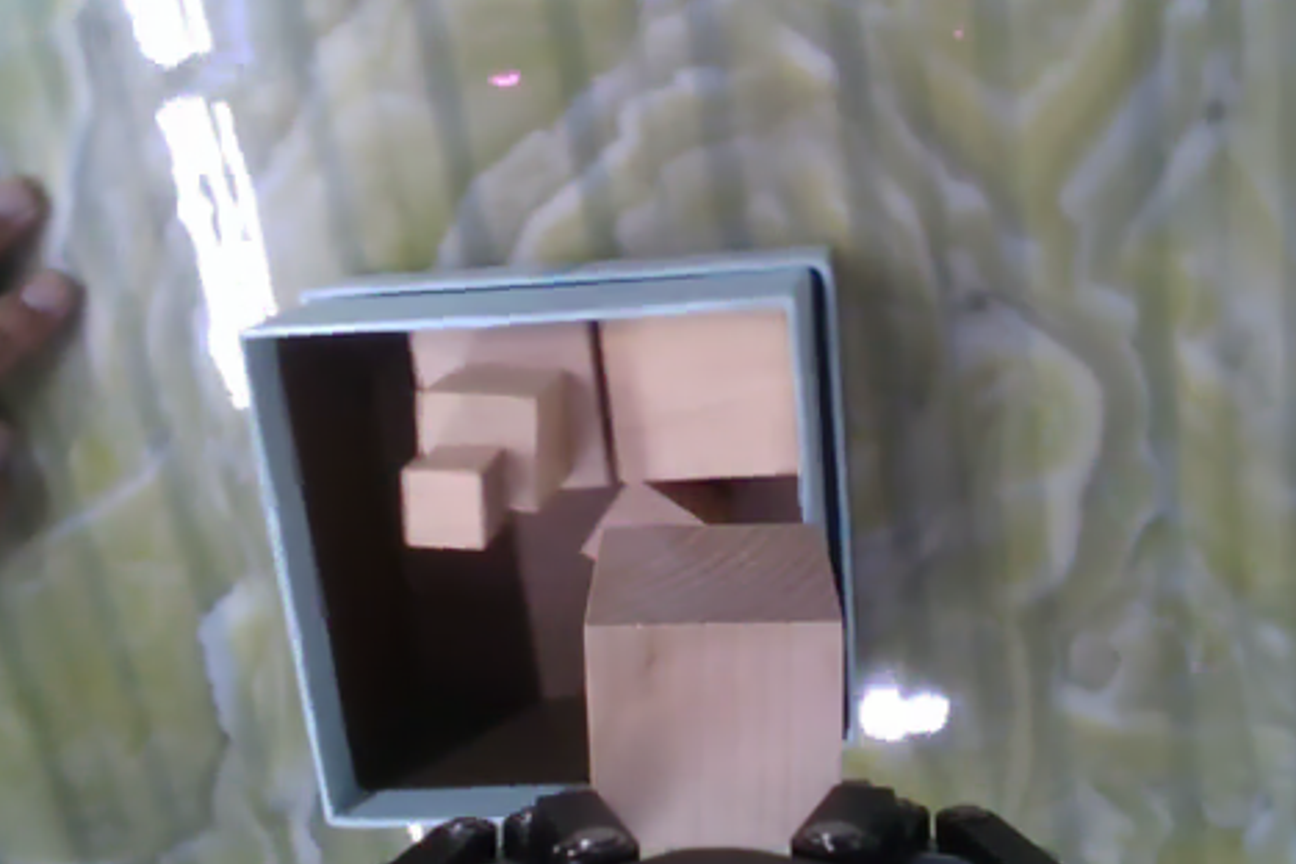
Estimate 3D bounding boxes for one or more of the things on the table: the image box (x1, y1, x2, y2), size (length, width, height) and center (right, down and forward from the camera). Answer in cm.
light blue box: [244, 249, 856, 825], [15.4, 15.1, 7.5], [-1.8, 2.8, 36.9] cm

